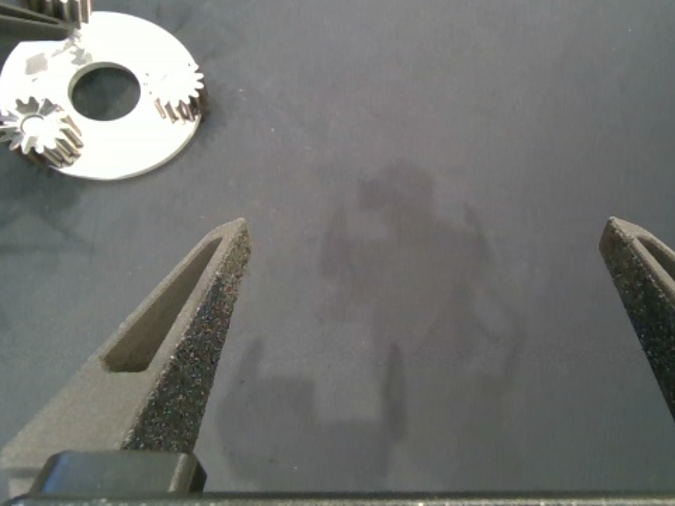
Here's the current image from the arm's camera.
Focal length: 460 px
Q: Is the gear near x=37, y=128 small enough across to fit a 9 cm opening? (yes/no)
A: yes
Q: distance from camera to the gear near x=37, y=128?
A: 30.6 cm
